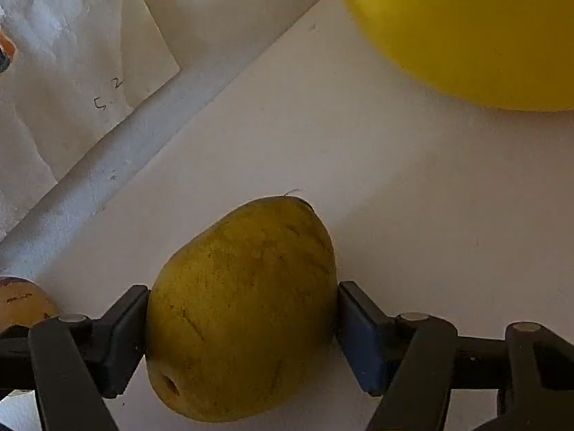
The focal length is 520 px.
Sliding the pear over to the yellow bowl located at x=534, y=27 would move it in the image in this vertical direction: up.
The yellow bowl located at x=534, y=27, when compared with the pear in the photo, sits on the right.
